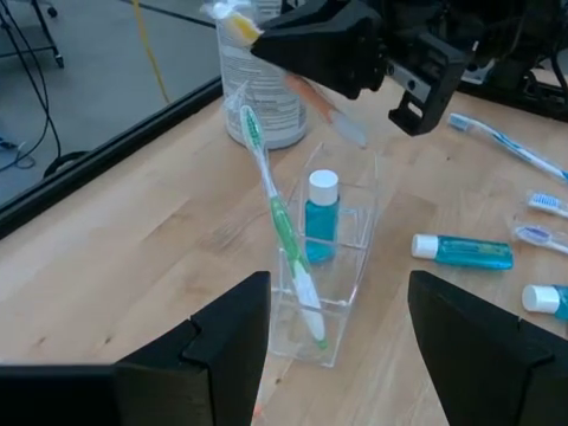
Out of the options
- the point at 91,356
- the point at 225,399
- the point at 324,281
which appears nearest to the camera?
the point at 225,399

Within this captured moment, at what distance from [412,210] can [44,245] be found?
1.217ft

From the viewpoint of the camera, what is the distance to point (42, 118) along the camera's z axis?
2.073m

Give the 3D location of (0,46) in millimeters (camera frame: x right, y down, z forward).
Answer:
(-1785, -1049, 2496)

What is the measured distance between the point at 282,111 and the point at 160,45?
107.03 inches

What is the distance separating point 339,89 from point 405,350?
0.208 meters

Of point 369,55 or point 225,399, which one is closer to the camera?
point 225,399

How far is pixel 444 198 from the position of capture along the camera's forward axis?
0.427m

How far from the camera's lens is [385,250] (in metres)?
0.372

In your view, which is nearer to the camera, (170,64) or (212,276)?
(212,276)

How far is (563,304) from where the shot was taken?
1.017 feet

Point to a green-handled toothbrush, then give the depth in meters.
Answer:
(279, 219), 0.266 meters

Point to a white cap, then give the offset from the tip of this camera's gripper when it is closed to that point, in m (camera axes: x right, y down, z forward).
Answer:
(323, 186), offset (0.015, -0.041, 0.186)

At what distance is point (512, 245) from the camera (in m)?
0.377

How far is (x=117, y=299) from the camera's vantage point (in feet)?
1.087

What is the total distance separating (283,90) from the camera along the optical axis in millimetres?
429

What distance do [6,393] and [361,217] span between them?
383mm

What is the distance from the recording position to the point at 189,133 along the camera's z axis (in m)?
0.508

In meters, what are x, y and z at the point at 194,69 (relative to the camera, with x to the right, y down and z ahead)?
(-0.578, -0.936, 2.528)
